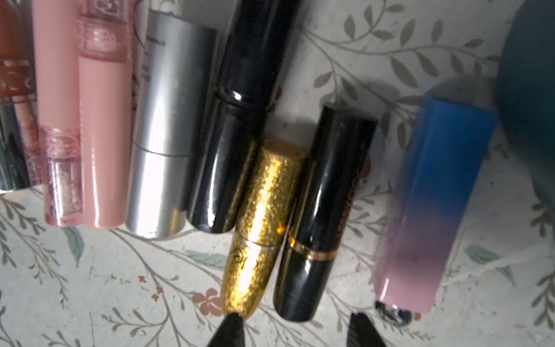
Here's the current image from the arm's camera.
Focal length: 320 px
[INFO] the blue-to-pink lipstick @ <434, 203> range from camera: 3.9 in.
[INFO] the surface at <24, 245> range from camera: 6.6 in.
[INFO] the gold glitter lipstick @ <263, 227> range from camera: 4.6 in.
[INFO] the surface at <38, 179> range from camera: 5.3 in.
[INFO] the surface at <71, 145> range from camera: 5.0 in.
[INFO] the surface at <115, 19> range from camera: 4.3 in.
